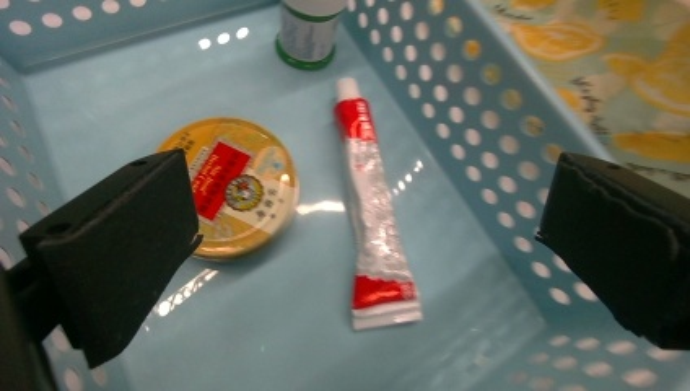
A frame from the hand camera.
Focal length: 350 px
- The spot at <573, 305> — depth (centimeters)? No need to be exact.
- 17 cm
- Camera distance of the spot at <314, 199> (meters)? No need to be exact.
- 0.19 m
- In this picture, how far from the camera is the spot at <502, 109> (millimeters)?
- 161 mm
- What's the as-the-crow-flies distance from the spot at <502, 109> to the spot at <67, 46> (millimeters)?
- 239 mm
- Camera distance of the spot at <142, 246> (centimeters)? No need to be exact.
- 7 cm
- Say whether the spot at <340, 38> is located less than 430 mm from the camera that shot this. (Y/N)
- Y
